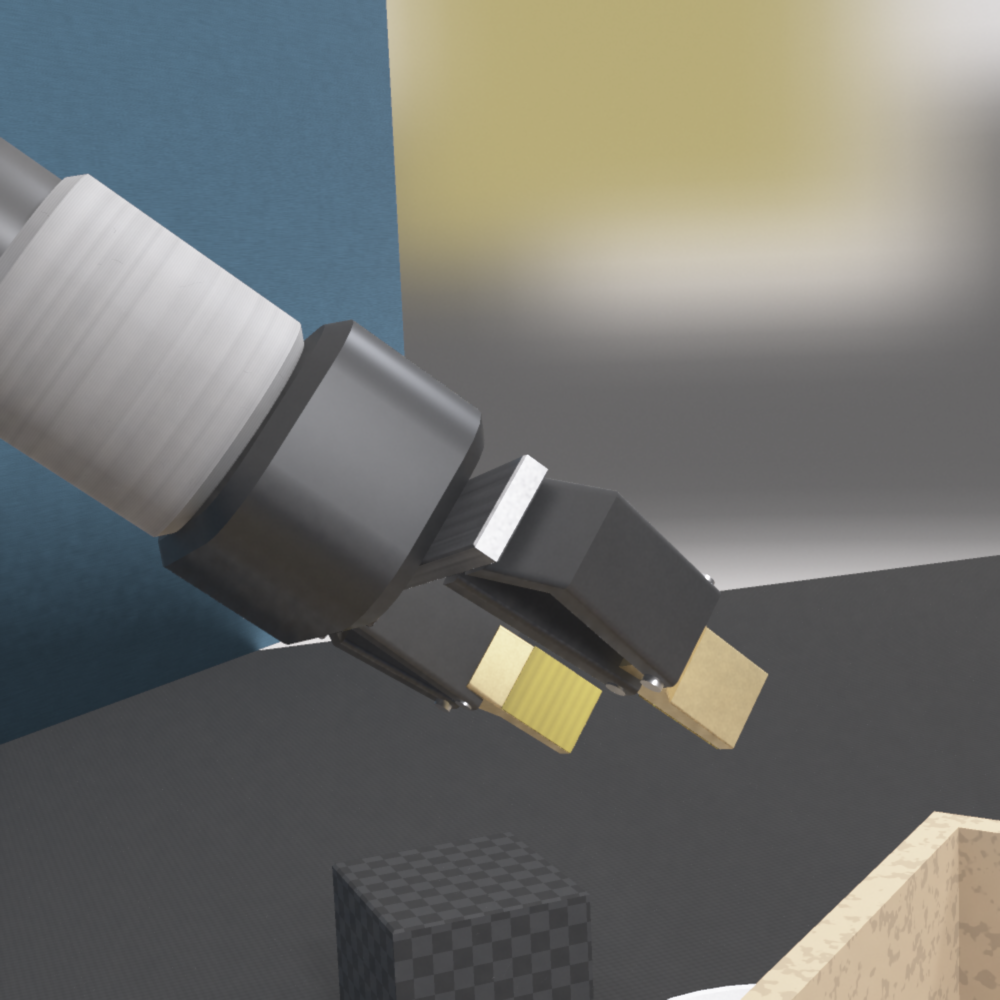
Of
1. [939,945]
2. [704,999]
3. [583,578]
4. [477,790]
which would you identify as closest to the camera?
[583,578]

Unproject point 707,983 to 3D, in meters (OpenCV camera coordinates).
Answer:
(0.314, 0.731, 2.425)

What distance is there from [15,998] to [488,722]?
161.9 centimetres

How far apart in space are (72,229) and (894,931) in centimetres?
21.8

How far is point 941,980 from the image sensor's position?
0.359 m

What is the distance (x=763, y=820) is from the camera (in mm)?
3130

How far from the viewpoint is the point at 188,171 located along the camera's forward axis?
4.464 m

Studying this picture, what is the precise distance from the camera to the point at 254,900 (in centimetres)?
283.4

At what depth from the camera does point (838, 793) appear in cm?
327.1

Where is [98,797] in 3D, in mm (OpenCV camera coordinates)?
(-866, 642, 3457)

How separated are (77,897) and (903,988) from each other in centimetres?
275.4

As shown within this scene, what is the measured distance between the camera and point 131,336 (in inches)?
12.40

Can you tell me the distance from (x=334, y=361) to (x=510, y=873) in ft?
6.631

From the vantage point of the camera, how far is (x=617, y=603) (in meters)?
0.303

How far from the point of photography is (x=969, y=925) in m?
0.367

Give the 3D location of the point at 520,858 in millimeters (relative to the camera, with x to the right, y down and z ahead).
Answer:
(30, 519, 2321)

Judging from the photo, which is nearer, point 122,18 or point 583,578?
point 583,578

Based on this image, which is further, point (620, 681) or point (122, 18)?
point (122, 18)

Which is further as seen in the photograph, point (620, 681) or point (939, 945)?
point (939, 945)

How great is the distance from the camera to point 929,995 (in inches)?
13.84

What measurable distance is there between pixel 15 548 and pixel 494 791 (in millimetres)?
1388

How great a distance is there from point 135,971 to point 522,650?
7.678 feet

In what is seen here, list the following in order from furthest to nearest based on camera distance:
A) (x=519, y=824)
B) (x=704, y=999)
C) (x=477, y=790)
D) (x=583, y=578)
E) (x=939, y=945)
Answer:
(x=477, y=790) > (x=519, y=824) > (x=704, y=999) > (x=939, y=945) > (x=583, y=578)
